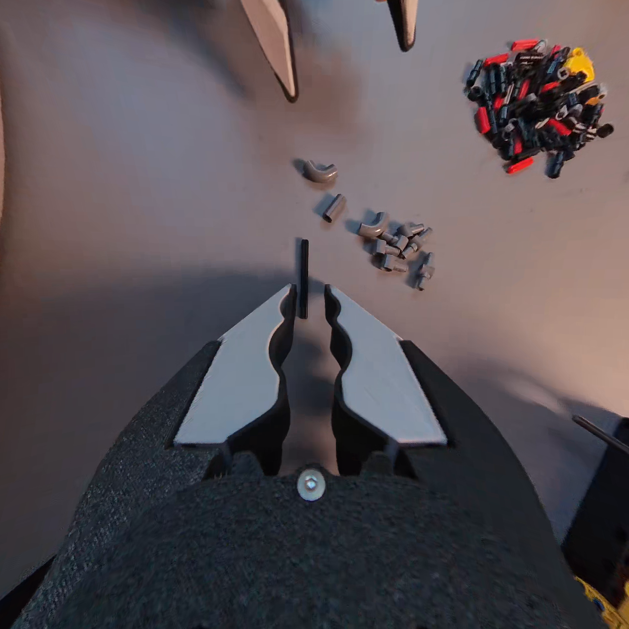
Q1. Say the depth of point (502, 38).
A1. 7.1 in

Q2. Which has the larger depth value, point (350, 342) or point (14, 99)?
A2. Point (14, 99)

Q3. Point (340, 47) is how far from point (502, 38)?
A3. 4.4 in

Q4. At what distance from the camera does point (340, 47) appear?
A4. 6.9 in

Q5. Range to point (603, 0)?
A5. 7.4 in

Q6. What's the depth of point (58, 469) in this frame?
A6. 5.5 in

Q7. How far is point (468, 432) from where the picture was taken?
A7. 2.6 in

